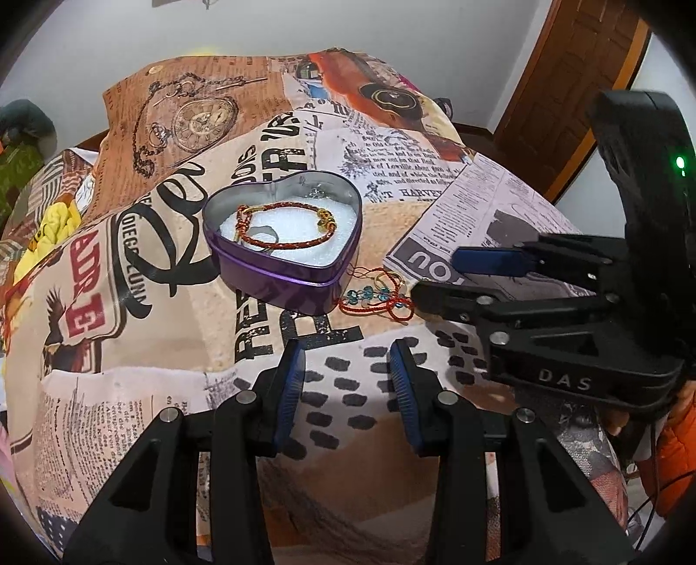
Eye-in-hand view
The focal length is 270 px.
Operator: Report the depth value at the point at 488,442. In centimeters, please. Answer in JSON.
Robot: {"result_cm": 6.2}
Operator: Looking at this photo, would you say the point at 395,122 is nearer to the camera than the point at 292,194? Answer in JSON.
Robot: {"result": false}
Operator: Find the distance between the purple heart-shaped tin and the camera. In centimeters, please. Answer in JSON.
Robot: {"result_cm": 12.5}
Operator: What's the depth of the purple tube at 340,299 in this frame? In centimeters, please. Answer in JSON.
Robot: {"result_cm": null}
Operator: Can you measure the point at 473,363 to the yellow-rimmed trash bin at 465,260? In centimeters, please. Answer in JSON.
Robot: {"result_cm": null}
